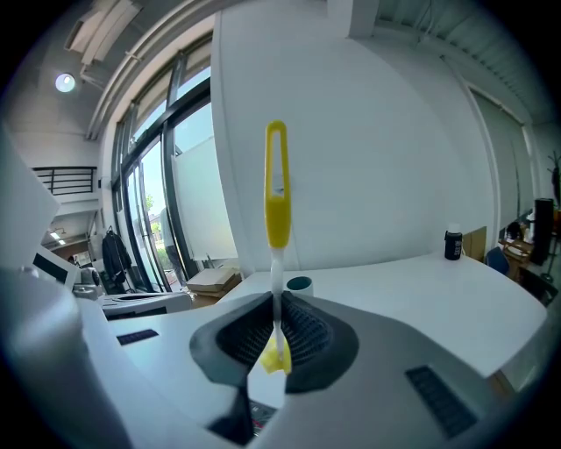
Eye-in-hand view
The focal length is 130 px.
**Estimate the real-world distance between point (161, 194) and point (239, 140).**
135.4 centimetres.

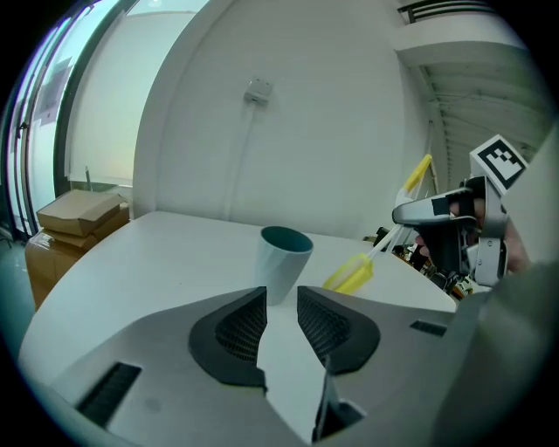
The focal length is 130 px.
**Estimate the real-world distance between the dark teal cup located at (285, 262) and point (321, 228).**
55.5 centimetres.

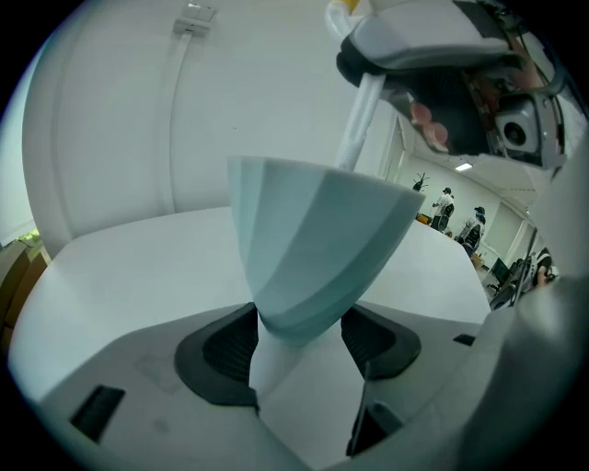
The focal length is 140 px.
**Estimate the real-world distance between the pale blue faceted cup located at (313, 238) and point (222, 209).**
33.8 centimetres.

